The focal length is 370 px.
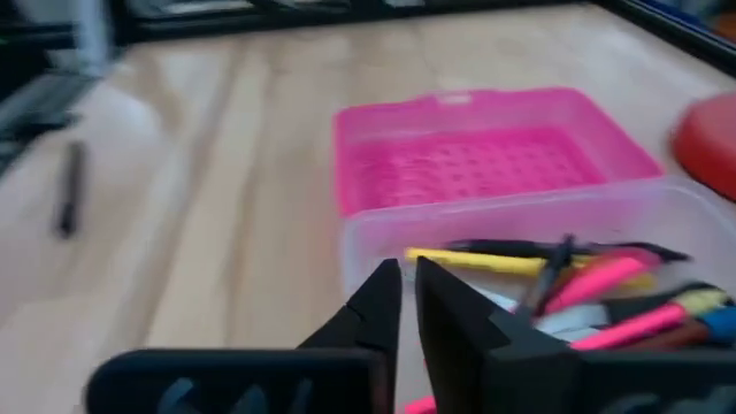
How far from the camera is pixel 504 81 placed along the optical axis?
407 mm

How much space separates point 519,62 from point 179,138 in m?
0.38

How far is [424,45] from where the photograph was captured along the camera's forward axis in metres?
0.49

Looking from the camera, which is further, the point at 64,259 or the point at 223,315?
the point at 64,259

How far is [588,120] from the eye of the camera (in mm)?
306

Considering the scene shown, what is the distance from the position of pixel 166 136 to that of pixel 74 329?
0.668 feet

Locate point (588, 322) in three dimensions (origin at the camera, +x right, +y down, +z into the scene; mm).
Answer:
(114, 60, 194)

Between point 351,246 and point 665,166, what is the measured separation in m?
0.26

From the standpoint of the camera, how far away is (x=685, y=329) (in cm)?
18.4

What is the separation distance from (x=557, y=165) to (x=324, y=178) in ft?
0.61

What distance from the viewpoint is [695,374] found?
1.39 inches

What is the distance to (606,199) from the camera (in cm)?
23.8

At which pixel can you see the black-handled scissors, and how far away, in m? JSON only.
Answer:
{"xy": [552, 273], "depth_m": 0.210}

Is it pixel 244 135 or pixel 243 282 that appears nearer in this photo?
pixel 243 282

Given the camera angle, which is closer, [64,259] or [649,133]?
[64,259]

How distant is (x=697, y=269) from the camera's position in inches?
8.82

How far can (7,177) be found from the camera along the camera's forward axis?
32.7 cm

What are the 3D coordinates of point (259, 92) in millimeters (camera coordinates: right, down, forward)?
(-124, -130, 417)
